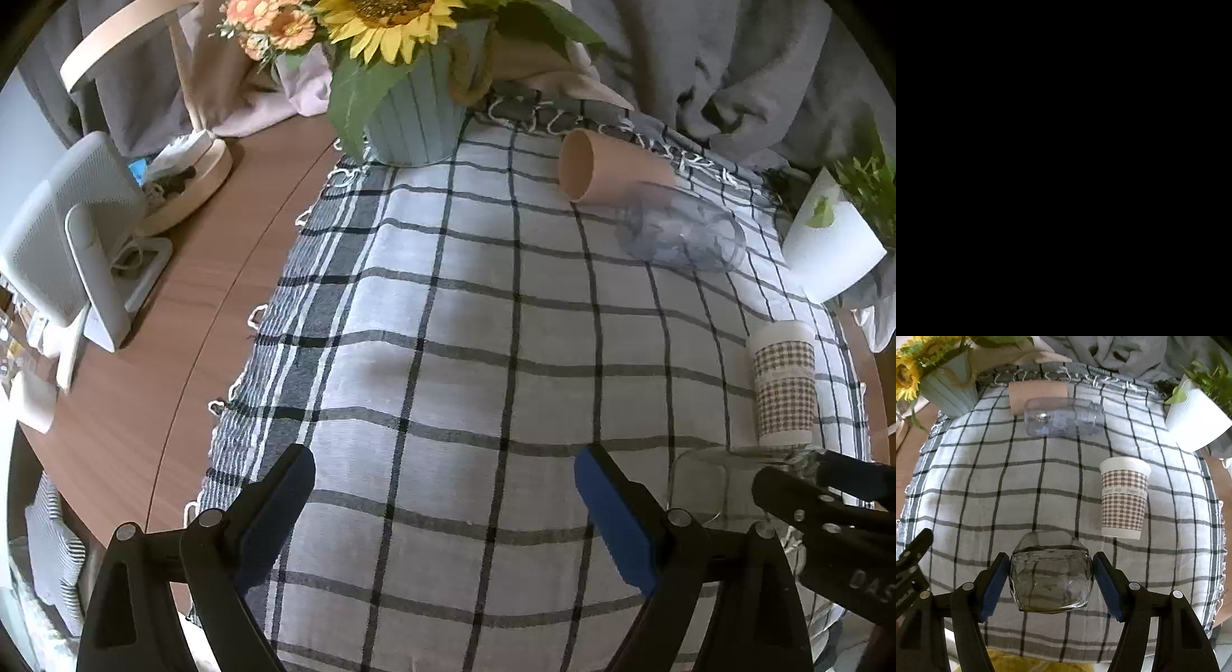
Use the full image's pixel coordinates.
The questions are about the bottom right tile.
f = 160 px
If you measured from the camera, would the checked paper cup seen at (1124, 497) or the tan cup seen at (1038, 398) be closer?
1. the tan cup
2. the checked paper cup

2

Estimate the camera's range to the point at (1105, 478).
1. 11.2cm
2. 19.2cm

2

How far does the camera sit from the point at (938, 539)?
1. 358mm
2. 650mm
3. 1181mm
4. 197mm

4

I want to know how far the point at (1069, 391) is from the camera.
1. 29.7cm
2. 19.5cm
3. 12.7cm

1

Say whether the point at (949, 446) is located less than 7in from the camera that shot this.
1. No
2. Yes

1

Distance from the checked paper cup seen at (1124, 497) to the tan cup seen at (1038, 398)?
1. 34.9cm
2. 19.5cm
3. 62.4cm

2

